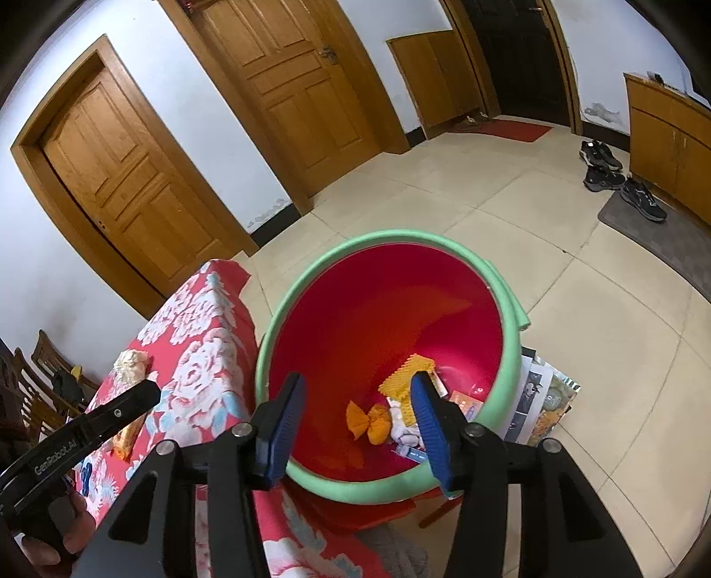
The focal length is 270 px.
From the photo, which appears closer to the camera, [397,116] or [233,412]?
[233,412]

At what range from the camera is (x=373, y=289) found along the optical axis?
321mm

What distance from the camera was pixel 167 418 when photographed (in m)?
0.22

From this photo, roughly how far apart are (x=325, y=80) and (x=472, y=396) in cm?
209.4

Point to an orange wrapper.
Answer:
(369, 423)

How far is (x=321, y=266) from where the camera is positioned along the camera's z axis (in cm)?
29.6

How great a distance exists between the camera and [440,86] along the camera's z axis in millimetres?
1523

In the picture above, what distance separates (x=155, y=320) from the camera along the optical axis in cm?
40.5

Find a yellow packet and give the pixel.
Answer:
(407, 378)

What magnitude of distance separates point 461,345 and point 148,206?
6.580ft

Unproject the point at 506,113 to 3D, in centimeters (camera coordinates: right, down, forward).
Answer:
(133.4, -173.9, 167.8)

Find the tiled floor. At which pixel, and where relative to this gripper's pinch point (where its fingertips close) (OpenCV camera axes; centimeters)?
[556,267], offset (65.7, -17.4, 58.8)

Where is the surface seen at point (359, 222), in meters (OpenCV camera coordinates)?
(0.017, -0.454, 1.383)

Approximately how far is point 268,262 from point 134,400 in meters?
1.51

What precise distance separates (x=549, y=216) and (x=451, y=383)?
0.92 m

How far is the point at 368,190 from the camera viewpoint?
158.2cm

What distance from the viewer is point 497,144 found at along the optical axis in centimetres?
137.2

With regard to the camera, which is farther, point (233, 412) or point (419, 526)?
point (419, 526)

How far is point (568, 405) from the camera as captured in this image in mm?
289

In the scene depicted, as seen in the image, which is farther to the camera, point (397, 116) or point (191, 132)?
point (397, 116)

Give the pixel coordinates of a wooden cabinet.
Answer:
(667, 142)
